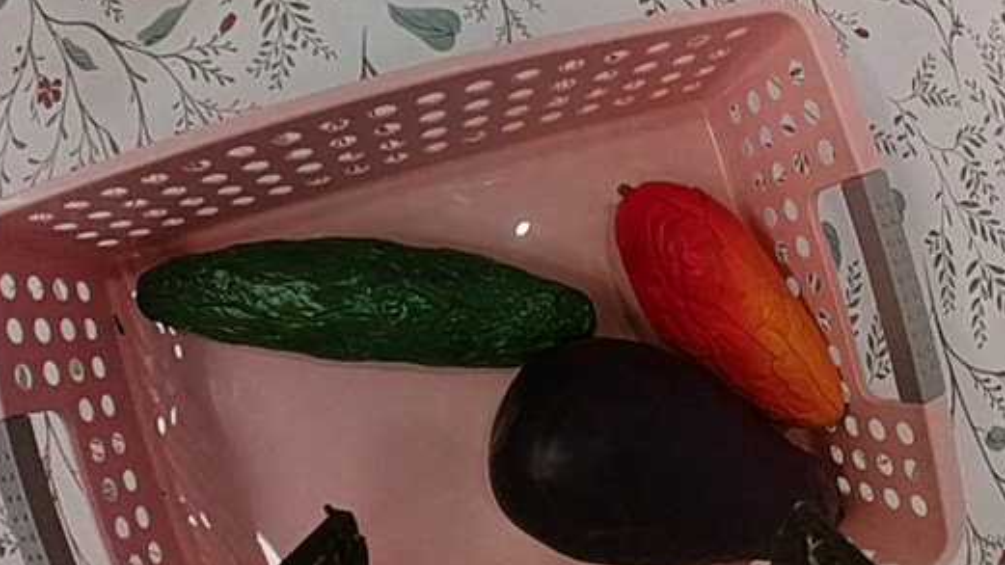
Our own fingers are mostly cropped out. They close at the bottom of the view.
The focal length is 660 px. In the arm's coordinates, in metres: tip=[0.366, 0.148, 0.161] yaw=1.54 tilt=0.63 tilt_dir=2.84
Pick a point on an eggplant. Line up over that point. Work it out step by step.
Eggplant: at (627, 459)
Going straight down, the gripper lands at: (504, 431)
Error right in the image ≈ 0.036 m
Error up in the image ≈ -0.010 m
Image right, in the arm's axes = (cos(yaw), sin(yaw)) = (cos(1.54), sin(1.54)) = (0.031, 1.000)
Image up, in the arm's axes = (-sin(yaw), cos(yaw)) = (-1.000, 0.031)
Move = error right × image right + error up × image up = 0.036 × (0.031, 1.000) + (-0.010) × (-1.000, 0.031) = (0.011, 0.036) m
Target = tip + move = (0.366, 0.148) + (0.011, 0.036) = (0.377, 0.184) m
Length of the move = √(0.011² + 0.036²) = 0.038 m
Already lined up (within 0.02 m)? 0.038 ≥ 0.02, so no
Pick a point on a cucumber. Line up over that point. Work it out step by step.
Cucumber: at (323, 297)
Going straight down, the gripper lands at: (504, 431)
Error right in the image ≈ -0.057 m
Error up in the image ≈ 0.041 m
Image right, in the arm's axes = (cos(yaw), sin(yaw)) = (cos(1.54), sin(1.54)) = (0.031, 1.000)
Image up, in the arm's axes = (-sin(yaw), cos(yaw)) = (-1.000, 0.031)
Move = error right × image right + error up × image up = -0.057 × (0.031, 1.000) + 0.041 × (-1.000, 0.031) = (-0.043, -0.056) m
Target = tip + move = (0.366, 0.148) + (-0.043, -0.056) = (0.323, 0.092) m
Length of the move = √((-0.043)² + (-0.056)²) = 0.071 m
Already lined up (within 0.02 m)? 0.071 ≥ 0.02, so no
